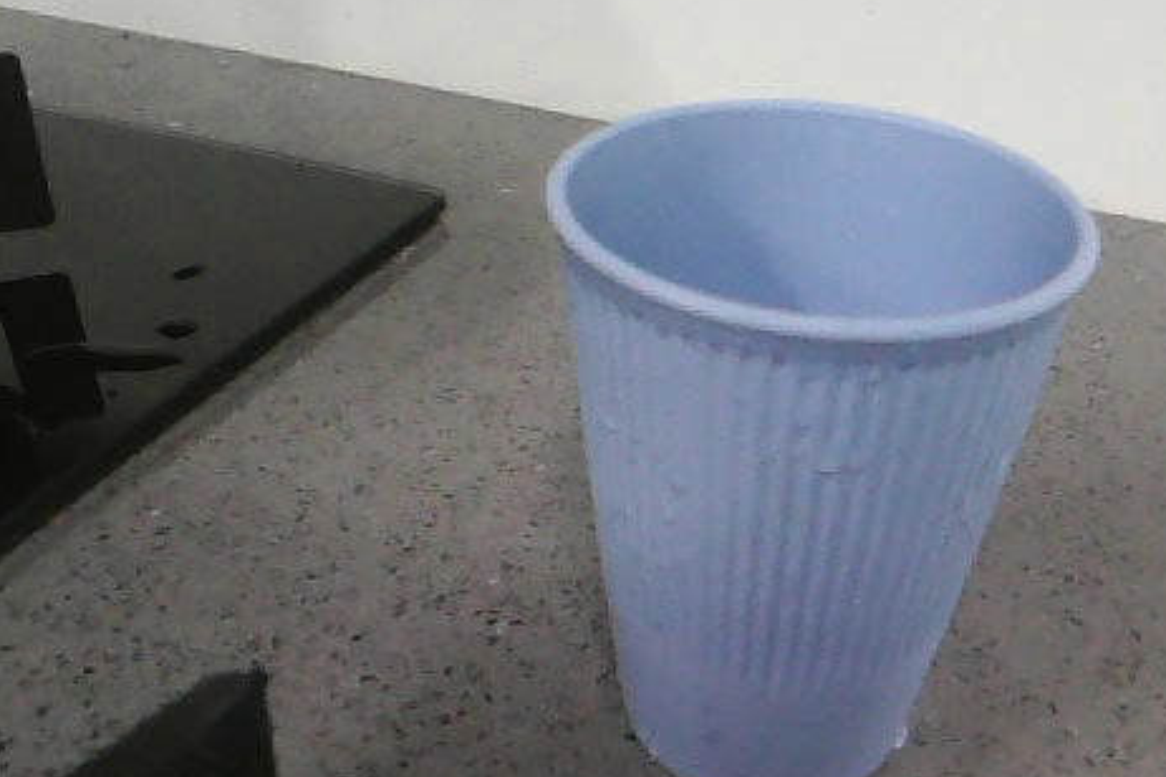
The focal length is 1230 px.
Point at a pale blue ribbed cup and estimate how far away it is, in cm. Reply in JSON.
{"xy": [821, 291], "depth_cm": 22.3}
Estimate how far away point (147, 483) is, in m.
0.288
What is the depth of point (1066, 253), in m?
0.181
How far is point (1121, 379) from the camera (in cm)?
36.3
